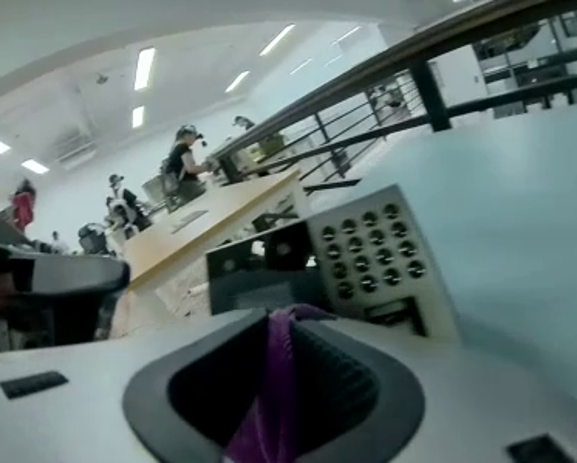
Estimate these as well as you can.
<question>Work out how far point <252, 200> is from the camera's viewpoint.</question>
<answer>873 millimetres</answer>
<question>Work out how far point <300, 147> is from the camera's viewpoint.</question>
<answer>2582 millimetres</answer>
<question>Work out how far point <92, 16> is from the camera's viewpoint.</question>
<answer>907 millimetres</answer>
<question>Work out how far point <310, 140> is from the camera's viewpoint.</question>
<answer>2703 millimetres</answer>
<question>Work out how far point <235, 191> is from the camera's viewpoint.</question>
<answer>1208 millimetres</answer>
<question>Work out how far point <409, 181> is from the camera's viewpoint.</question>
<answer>386 millimetres</answer>
